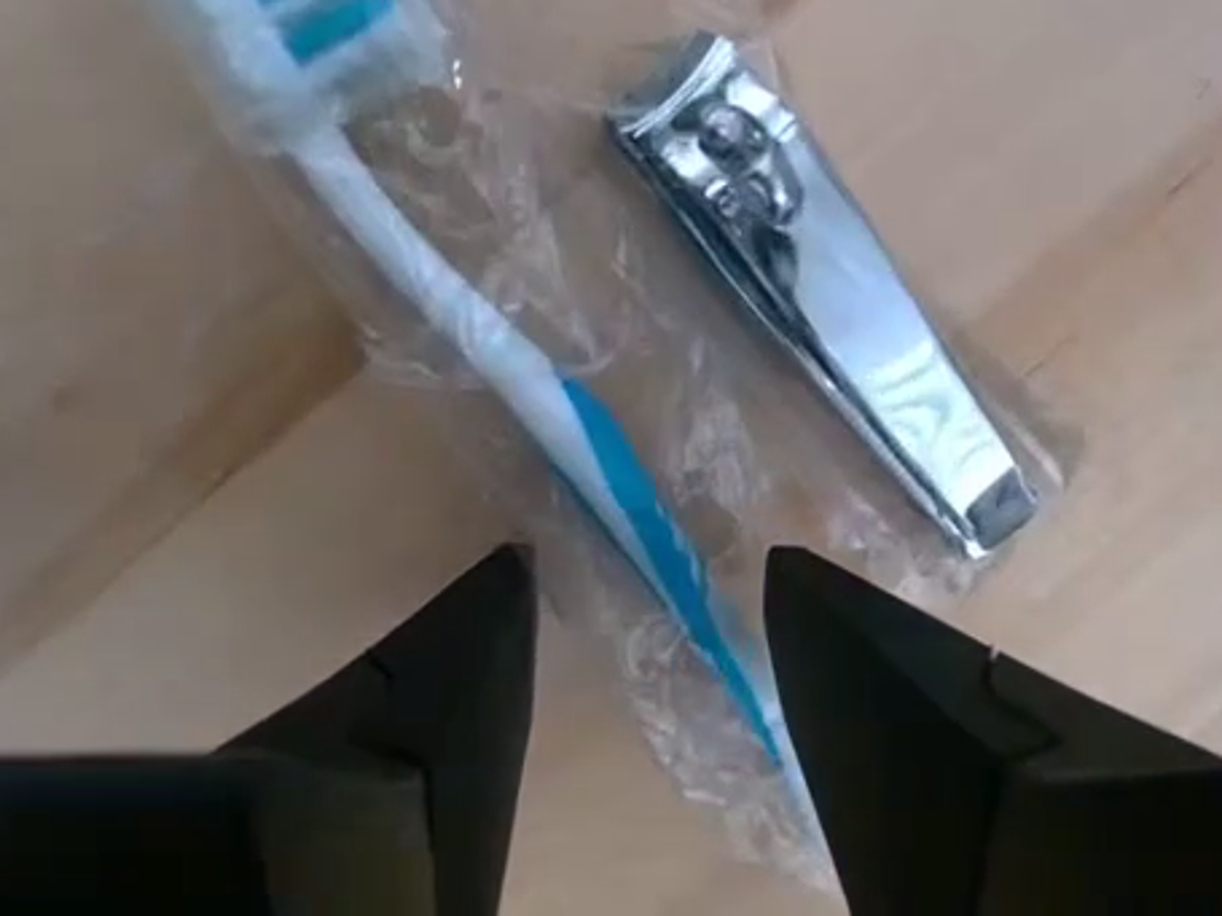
(1) How much jaw opening does the nail clipper at <825, 283> require? Report lengths in m.
Solution: Roughly 0.016 metres.
(2) Can you measure the wrapped toothbrush at <492, 353> to the nail clipper at <825, 283>? Report lengths in m.
Solution: The distance is about 0.040 metres.
(3) How far does the wrapped toothbrush at <492, 353> lie from the point of view of this shot? Report lengths in m.
Solution: It's roughly 0.093 metres from the lens.
